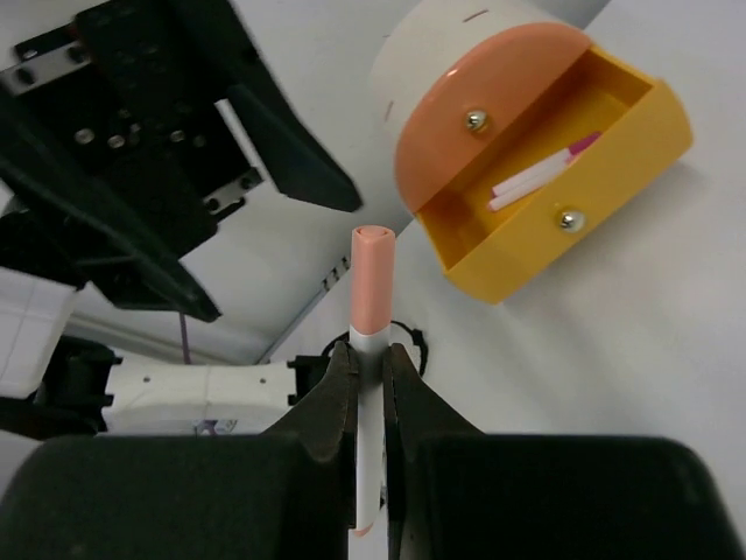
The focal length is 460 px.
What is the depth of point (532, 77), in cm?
39.3
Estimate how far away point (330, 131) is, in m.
0.731
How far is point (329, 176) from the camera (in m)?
0.181
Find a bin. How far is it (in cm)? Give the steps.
Location: (549, 251)
Endpoints: (404, 200), (595, 44)
Size in pixels = √((595 − 404)² + (200 − 44)²) = 247 px
Real size ≈ 21.3 cm
Depth = focal length × real size / size in pixels = 460 × 21.3 / 247 = 39.7 cm
